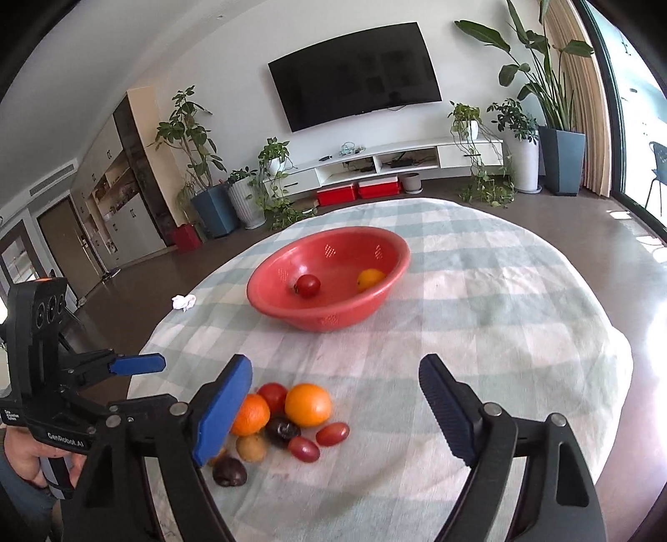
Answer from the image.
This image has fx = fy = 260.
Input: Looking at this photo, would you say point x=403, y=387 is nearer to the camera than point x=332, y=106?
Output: Yes.
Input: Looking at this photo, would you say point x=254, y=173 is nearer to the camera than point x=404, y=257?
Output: No.
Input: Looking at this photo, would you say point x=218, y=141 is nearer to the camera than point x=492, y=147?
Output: No.
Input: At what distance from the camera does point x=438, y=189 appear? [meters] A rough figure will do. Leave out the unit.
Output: 1.9
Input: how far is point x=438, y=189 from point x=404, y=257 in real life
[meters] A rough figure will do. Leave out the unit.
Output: 2.0
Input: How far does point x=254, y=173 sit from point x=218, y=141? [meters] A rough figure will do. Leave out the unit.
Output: 0.6
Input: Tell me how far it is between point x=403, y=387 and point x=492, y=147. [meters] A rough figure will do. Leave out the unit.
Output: 2.0
